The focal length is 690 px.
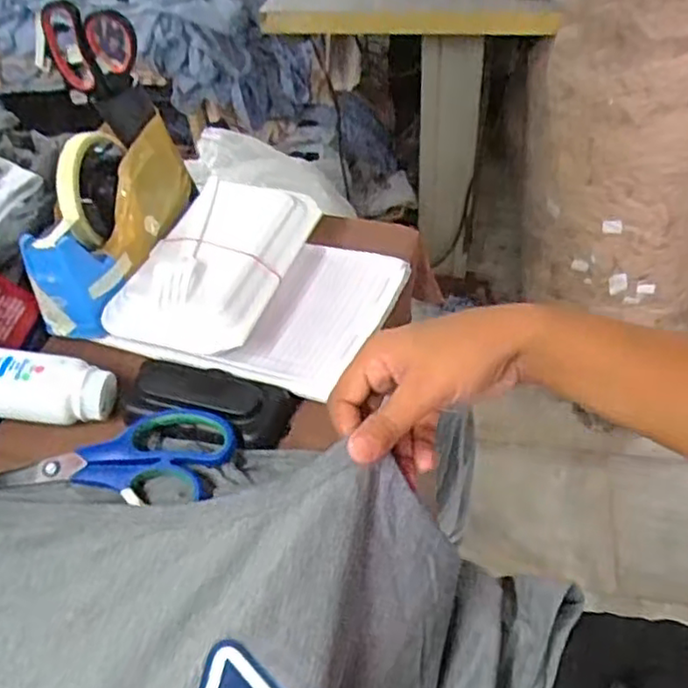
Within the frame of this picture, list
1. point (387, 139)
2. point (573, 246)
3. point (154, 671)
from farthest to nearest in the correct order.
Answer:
1. point (387, 139)
2. point (573, 246)
3. point (154, 671)

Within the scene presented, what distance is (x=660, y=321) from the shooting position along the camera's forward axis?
1.278m

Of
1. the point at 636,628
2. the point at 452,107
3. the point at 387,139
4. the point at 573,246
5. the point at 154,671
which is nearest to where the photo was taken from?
the point at 154,671

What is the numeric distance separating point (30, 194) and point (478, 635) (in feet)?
1.509

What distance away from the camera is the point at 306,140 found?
1.777 m

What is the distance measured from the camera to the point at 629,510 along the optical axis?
127.1cm

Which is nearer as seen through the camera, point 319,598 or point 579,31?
point 319,598

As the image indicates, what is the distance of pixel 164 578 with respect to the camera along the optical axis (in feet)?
1.184

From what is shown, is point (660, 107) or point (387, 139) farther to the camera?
point (387, 139)

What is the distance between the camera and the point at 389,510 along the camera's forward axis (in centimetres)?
38.4

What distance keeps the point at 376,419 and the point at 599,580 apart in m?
1.112

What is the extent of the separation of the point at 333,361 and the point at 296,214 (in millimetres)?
139

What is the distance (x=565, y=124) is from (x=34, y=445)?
102.1 cm

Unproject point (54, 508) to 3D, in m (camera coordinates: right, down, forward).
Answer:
(-0.166, 0.095, 0.395)

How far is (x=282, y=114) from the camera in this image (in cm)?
171.6

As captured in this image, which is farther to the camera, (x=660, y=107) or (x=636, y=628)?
(x=660, y=107)

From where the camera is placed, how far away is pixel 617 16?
3.119ft

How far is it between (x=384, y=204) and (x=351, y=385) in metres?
1.451

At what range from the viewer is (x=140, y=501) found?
39.9 cm

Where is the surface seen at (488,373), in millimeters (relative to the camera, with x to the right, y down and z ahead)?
(79, 16, 378)

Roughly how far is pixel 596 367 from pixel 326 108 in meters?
1.481

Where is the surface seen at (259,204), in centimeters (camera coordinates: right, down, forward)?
(-6.7, -11.0, 54.3)

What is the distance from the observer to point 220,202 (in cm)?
54.9
